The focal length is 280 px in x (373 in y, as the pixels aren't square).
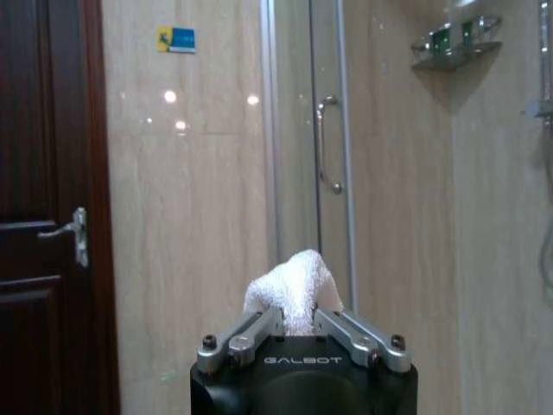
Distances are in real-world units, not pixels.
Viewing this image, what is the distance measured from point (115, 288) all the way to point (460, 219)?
1351 mm

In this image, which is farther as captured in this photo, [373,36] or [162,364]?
[373,36]

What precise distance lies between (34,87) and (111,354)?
2.280 ft

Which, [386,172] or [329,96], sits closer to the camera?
[329,96]

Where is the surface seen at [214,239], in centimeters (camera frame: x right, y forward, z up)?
(-22.4, 96.4, -7.0)

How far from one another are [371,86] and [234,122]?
577mm

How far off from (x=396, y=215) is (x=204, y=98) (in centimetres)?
82.7

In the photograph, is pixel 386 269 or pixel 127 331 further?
pixel 386 269

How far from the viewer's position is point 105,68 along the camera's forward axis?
2.908 ft

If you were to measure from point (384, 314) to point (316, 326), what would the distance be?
3.594 ft

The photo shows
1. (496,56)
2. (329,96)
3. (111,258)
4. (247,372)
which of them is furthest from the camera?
(496,56)

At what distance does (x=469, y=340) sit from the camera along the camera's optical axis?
1.167 meters

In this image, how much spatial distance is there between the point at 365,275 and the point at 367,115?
1.586 feet

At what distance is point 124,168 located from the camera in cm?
89.6

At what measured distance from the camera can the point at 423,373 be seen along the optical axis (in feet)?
3.841

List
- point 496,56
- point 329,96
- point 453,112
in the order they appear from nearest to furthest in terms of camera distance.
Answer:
point 329,96, point 496,56, point 453,112

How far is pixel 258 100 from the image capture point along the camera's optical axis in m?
1.010

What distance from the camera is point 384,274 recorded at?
115.2 cm

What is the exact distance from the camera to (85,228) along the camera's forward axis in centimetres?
93.9

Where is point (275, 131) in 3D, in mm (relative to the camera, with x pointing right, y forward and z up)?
(-18, 989, 210)

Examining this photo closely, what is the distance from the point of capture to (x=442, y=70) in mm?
1227

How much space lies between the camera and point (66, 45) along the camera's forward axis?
3.077 feet

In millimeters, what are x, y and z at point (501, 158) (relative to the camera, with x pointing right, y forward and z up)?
(826, 1049, 148)
